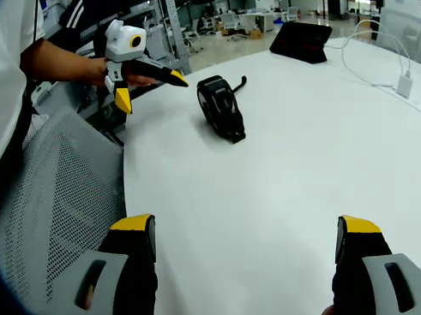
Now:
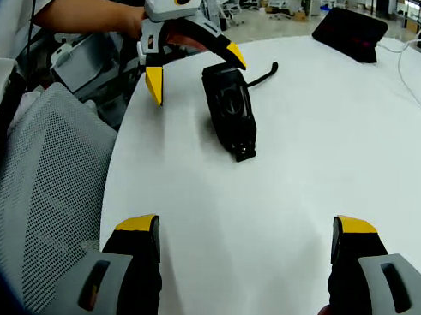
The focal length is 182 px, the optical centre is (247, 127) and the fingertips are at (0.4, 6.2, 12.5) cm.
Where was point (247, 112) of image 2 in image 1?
[234, 107]
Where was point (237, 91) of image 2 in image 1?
[227, 92]
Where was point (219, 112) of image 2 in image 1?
[216, 108]
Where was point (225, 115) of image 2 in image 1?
[220, 110]
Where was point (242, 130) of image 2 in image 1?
[233, 119]
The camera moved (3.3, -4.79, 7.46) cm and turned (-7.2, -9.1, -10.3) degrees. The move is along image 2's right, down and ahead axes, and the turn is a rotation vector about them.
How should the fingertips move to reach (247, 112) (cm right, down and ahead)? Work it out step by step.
In image 1: (234, 107)
Lens distortion: small
Without the rotation = (234, 107) rotated by (7.2, 9.1, 10.3) degrees = (269, 84)
Shift in y = 84 - 112 = -28 px
Pixels from centre = 84 - 127 = -43 px
Depth = (focal length × move down - pixels from centre × move ahead) / shift = (182 × (-4.79) - (-43) × 7.46) / (-28) = (-871.78 - (-320.78)) / (-28) = -551 / (-28) = 19.7 cm
Right of the camera = (x - centre x) × depth / focal length = (247 - 247) × 19.7 / 182 = 0.0 cm
Down from the camera = (y - centre y) × depth / focal length = (112 - 127) × 19.7 / 182 = -1.6 cm
Offset = (right, down, depth) - fingertips = (0.0, -1.6, 19.7) - (0.4, 6.2, 12.5) = (-0.4, -7.8, 7.2) cm
Between the fingers? no
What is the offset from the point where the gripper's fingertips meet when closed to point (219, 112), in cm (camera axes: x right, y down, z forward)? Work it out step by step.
In image 1: (216, 108)
Lens distortion: small
Without the rotation = (216, 108) rotated by (7.2, 9.1, 10.3) degrees = (251, 82)
Shift in x = 251 - 219 = 32 px
Pixels from centre = 251 - 247 = 4 px
Depth = (focal length × move right - pixels from centre × move ahead) / shift = (182 × 3.3 - 4 × 7.46) / 32 = (600.6 - 29.84) / 32 = 570.76 / 32 = 17.8 cm
Right of the camera = (x - centre x) × depth / focal length = (219 - 247) × 17.8 / 182 = -2.7 cm
Down from the camera = (y - centre y) × depth / focal length = (112 - 127) × 17.8 / 182 = -1.5 cm
Offset = (right, down, depth) - fingertips = (-2.7, -1.5, 17.8) - (0.4, 6.2, 12.5) = (-3.1, -7.7, 5.3) cm
Between the fingers? no
